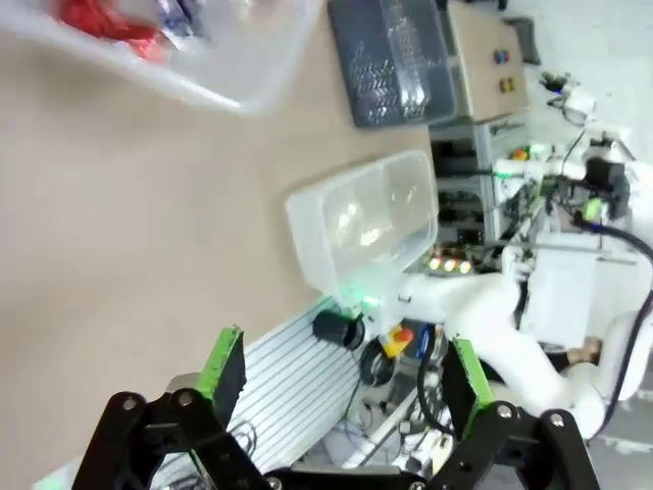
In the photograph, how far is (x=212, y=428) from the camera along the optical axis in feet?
0.282

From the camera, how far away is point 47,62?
31.6 centimetres

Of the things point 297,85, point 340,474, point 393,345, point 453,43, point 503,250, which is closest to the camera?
point 340,474

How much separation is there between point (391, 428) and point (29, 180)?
103.1 centimetres

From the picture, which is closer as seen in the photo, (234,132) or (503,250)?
(234,132)

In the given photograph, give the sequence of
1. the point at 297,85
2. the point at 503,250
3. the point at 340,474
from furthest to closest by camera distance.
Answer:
the point at 503,250
the point at 297,85
the point at 340,474

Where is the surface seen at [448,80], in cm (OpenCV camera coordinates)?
(26.9, -37.4, 72.6)

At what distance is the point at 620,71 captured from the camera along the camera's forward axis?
6.602 feet

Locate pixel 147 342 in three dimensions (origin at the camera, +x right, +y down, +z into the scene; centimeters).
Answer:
(-24.4, 12.6, 45.5)

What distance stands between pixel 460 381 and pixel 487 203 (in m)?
1.853

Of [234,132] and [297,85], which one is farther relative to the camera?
[297,85]

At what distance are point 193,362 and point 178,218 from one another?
0.212 metres

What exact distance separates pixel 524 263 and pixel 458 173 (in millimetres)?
633

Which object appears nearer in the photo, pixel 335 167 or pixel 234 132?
pixel 234 132

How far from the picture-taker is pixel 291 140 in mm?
601

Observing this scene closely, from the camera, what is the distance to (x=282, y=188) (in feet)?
1.960

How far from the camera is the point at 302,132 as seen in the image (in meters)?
0.616

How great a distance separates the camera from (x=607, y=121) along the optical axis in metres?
2.278

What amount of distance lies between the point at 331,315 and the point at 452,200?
4.753 ft

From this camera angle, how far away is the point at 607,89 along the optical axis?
2163 millimetres

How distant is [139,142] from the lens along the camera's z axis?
424 mm

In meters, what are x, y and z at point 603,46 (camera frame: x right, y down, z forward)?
(2.229, -1.638, 2.030)

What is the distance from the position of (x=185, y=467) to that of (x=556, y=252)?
1.817 m
